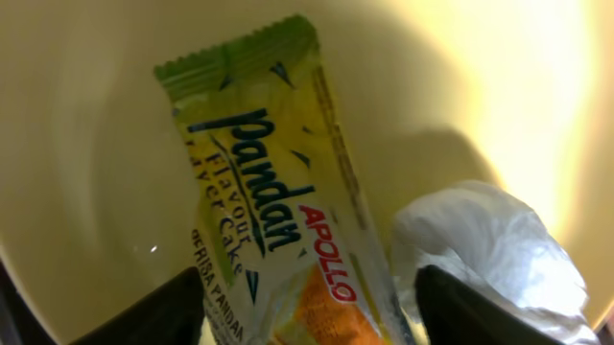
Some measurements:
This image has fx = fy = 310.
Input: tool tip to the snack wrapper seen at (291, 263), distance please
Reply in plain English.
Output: From the fingertips, the distance to the snack wrapper seen at (291, 263) comes to 1.6 cm.
